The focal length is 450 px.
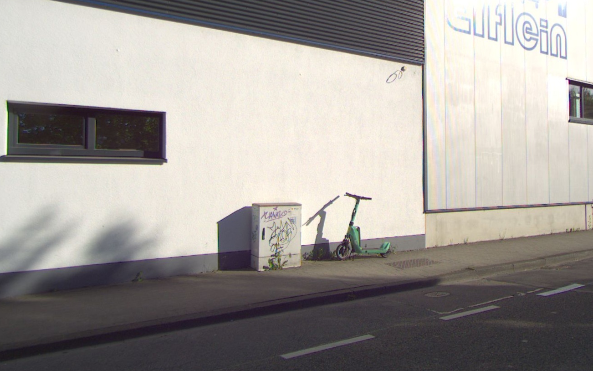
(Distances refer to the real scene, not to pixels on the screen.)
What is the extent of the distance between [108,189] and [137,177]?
1.41ft

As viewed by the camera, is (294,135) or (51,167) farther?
(294,135)

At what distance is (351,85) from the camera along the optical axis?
28.6ft

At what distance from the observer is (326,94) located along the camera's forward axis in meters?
8.45

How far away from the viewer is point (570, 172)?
12508mm

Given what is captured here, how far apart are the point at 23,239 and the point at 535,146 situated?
1147 centimetres

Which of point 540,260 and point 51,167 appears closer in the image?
point 51,167

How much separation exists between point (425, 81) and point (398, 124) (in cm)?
123

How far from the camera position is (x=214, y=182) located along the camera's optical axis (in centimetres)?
746

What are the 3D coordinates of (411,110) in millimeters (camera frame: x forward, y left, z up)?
(9507, -2494, 1571)

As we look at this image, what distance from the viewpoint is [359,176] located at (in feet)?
29.1

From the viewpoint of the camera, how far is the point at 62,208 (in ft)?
21.1

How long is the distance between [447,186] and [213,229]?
18.0 ft

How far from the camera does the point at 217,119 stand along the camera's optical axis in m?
7.44

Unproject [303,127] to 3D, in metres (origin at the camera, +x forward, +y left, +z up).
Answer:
(8.21, -0.14, 1.03)

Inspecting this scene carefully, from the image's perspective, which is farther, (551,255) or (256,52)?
(551,255)

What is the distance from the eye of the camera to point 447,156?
1002 centimetres

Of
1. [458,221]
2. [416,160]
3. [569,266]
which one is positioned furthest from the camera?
[458,221]

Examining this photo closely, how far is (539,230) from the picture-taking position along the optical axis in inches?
463

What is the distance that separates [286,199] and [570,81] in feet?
34.0

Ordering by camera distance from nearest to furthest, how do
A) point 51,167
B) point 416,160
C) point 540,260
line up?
point 51,167 < point 540,260 < point 416,160

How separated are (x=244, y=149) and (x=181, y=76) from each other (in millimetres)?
1513

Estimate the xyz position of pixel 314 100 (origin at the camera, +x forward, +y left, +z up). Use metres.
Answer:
(8.31, -0.33, 1.52)
